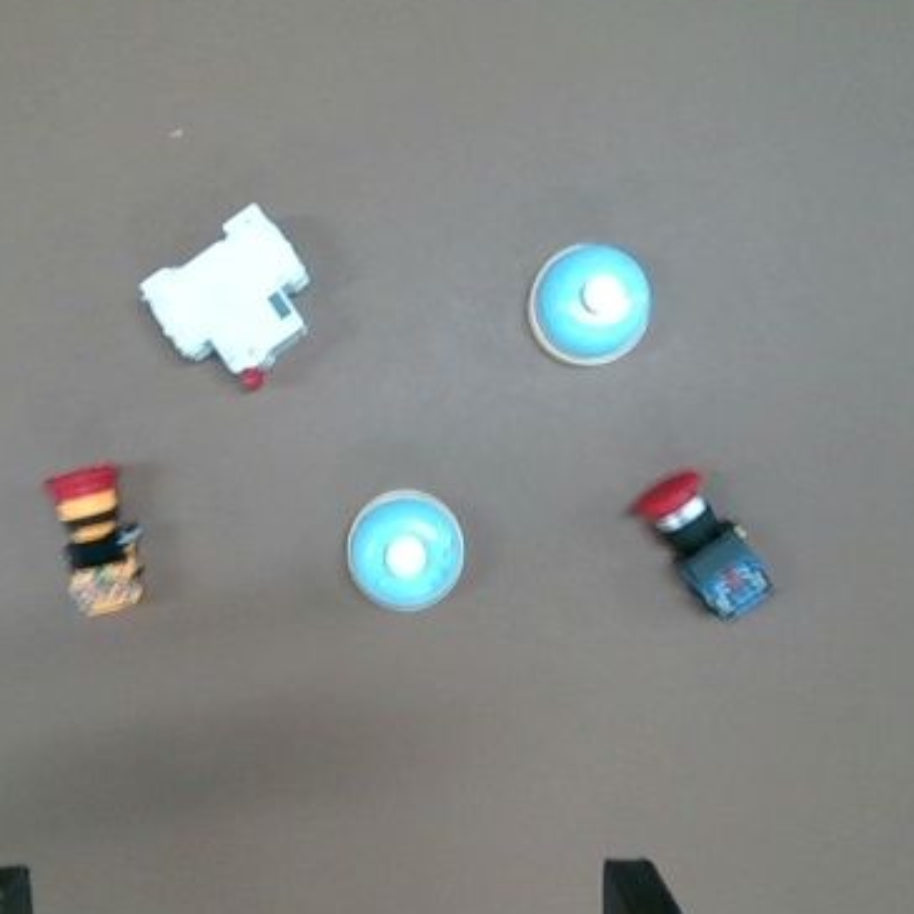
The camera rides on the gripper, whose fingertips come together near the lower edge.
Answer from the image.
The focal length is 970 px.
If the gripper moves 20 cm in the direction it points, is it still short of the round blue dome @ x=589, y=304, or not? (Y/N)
Y

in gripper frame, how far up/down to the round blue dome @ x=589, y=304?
13.5 cm up.

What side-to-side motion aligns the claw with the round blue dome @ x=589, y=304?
12.1 cm to the right.

